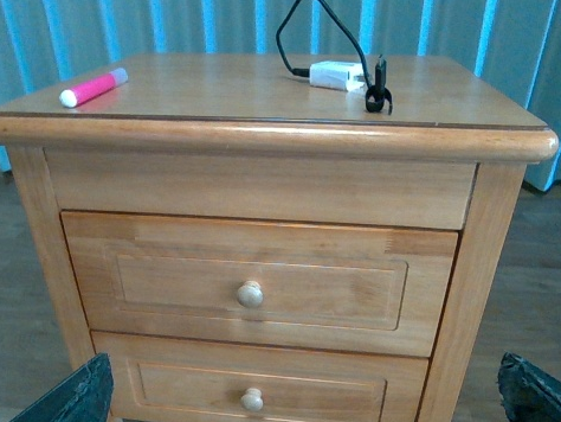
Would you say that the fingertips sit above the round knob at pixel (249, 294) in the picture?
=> No.
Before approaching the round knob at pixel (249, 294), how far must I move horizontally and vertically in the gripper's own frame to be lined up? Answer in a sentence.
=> Go 1.8 cm to the left and 18.4 cm down.
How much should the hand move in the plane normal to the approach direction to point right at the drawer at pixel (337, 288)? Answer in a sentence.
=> Aligning the claw with the drawer at pixel (337, 288) in gripper coordinates takes 6.7 cm to the right and 18.1 cm down.
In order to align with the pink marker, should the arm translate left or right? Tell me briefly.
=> Left, no doubt.
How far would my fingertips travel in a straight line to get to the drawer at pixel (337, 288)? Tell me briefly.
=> 35.8 cm, roughly.
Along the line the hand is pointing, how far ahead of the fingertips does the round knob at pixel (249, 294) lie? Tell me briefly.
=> Around 29.6 cm forward.
